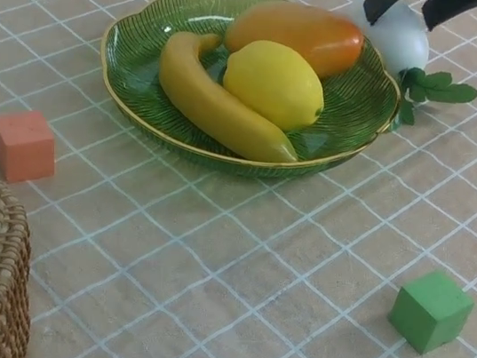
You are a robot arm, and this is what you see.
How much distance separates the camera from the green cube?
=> approx. 53.2 centimeters
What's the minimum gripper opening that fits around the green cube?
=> approx. 5.0 centimeters
